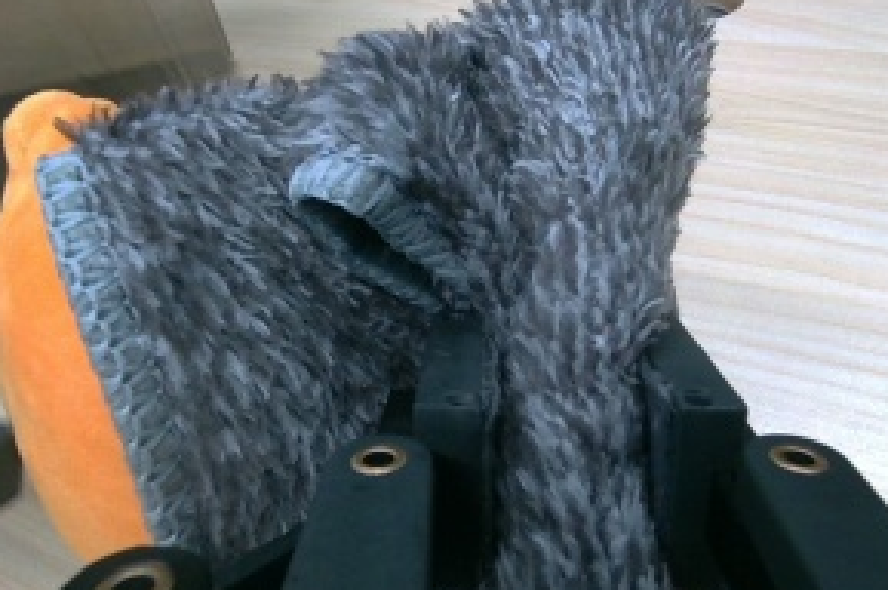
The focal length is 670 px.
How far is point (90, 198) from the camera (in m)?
0.089
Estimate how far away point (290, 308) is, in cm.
9.4
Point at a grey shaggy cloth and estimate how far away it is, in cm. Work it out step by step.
Pixel: (480, 149)
Edges: (82, 320), (668, 318)
Apparent size = √((668 − 82)² + (320 − 318)²) = 586 px
Real size ≈ 7.8 cm
Depth = focal length × real size ÷ apparent size = 670 × 7.8 ÷ 586 = 8.9 cm
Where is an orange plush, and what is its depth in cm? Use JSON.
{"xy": [72, 450], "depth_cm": 10.4}
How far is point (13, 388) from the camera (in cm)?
10.8
